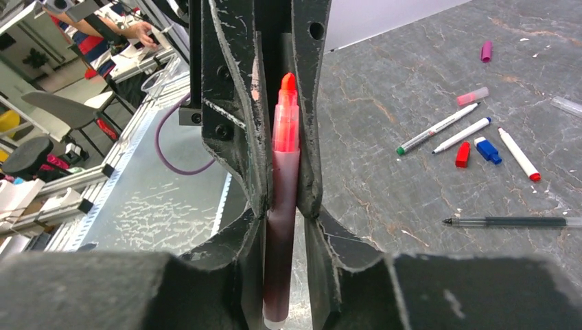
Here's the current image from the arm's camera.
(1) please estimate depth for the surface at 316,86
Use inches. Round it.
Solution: 5 inches.
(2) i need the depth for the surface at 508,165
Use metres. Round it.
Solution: 0.34 metres.
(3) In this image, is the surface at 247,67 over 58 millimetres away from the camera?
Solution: Yes.
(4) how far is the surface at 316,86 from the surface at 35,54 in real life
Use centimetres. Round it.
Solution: 620 centimetres.
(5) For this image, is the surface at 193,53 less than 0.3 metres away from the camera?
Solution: Yes.
